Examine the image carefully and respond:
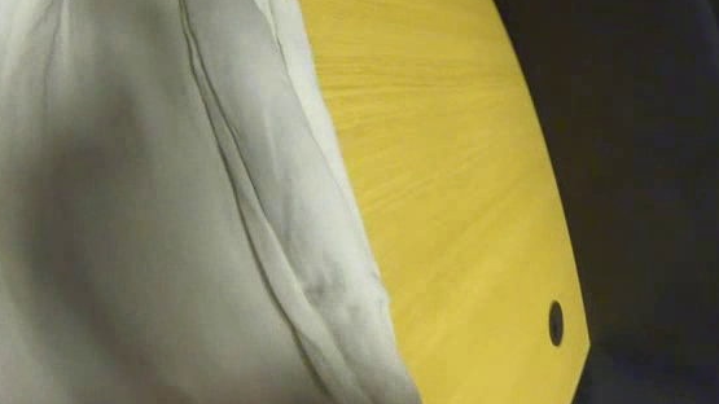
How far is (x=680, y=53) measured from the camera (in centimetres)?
32.0

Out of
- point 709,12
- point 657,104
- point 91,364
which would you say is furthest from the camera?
point 657,104

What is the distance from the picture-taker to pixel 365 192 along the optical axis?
9.23 inches

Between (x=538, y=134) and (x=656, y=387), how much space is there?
50.0 cm

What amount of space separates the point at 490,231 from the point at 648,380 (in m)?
0.48

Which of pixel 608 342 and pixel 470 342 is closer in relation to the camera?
pixel 470 342

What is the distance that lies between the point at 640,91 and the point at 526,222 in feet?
0.73

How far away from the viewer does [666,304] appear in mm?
446

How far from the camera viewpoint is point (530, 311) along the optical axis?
383 millimetres

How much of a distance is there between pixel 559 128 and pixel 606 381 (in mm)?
488

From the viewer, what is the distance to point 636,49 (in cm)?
35.9

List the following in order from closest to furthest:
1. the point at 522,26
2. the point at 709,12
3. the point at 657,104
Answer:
1. the point at 709,12
2. the point at 657,104
3. the point at 522,26

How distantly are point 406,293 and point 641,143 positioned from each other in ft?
1.21

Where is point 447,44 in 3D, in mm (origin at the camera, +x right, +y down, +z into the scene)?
(75, -169, 358)

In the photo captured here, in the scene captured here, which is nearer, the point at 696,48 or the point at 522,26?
the point at 696,48

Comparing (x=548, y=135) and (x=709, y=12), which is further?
(x=548, y=135)

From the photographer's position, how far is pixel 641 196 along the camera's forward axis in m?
0.43

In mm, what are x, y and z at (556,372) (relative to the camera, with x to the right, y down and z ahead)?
(236, 232, 424)

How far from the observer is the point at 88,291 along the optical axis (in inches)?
4.54

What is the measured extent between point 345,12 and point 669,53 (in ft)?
1.12

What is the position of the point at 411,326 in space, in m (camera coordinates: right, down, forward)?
(0.030, 0.084, 0.234)

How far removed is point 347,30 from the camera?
256 millimetres

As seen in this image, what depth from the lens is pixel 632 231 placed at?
45.5cm
